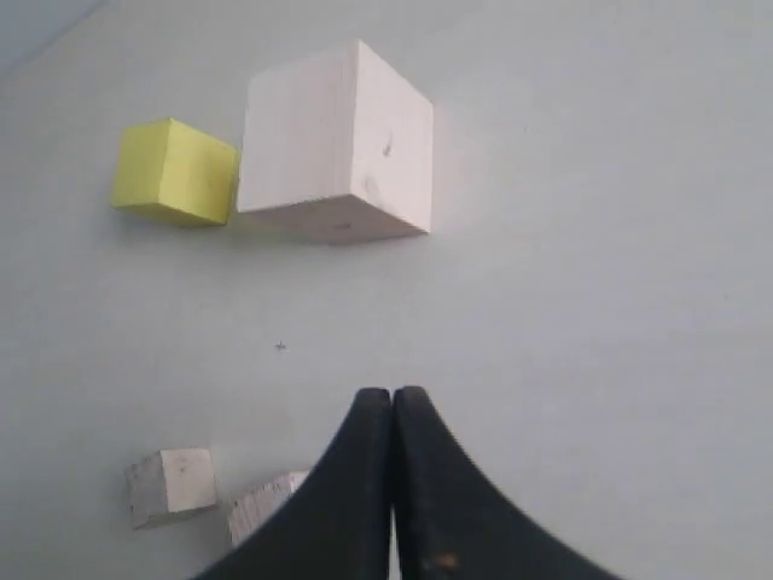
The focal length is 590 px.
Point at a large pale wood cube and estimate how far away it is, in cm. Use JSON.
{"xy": [336, 168], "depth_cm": 29.6}
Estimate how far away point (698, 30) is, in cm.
28.8
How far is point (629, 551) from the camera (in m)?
0.264
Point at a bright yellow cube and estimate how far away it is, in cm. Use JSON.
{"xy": [175, 174], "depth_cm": 42.1}
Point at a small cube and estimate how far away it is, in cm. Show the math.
Location: (173, 482)
Edge pixels: (165, 450), (177, 520)
Span in pixels = √((177 − 165)² + (520 − 450)²) = 71 px
Real span ≈ 4.8 cm
Distance from the camera = focal length × real span / span in pixels = 590 × 4.8 / 71 = 39.9 cm
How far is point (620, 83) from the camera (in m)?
0.306
